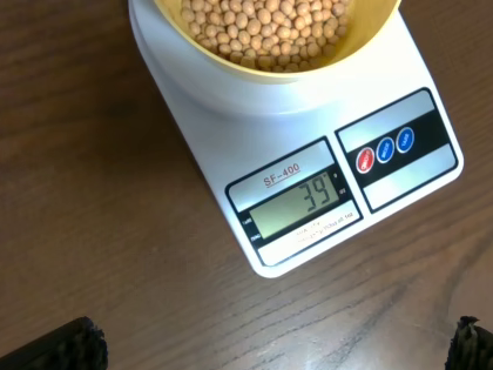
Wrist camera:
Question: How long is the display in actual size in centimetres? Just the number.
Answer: 5.1

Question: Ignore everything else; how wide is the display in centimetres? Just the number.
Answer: 1.9

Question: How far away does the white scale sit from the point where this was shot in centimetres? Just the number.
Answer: 22.6

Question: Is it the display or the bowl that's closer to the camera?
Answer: bowl

